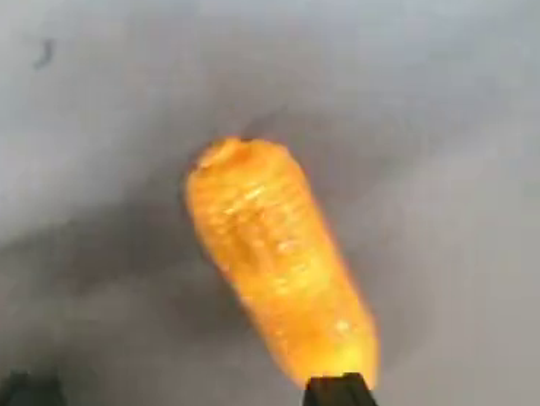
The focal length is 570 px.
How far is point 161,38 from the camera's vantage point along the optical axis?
0.733ft

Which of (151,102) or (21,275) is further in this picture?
(21,275)

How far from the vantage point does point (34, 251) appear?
250 millimetres

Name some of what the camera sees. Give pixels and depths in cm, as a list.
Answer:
- corn (278, 262): 21.1 cm

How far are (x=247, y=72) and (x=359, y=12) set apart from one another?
0.049 meters

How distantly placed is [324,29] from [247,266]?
0.321 feet

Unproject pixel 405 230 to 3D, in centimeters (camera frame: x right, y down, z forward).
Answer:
(5.9, 1.2, 25.5)

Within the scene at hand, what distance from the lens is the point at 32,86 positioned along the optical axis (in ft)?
0.743

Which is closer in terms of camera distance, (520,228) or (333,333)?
(333,333)

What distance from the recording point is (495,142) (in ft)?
0.801

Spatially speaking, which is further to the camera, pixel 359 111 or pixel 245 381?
pixel 245 381

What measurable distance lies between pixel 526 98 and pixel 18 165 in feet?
0.705

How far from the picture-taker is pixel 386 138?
24.1 cm

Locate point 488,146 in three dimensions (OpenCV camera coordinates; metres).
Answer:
(0.091, -0.024, 0.245)

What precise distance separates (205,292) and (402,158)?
10.6cm

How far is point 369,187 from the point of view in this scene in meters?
0.248

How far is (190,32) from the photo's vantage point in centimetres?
22.4

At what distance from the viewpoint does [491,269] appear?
264 millimetres
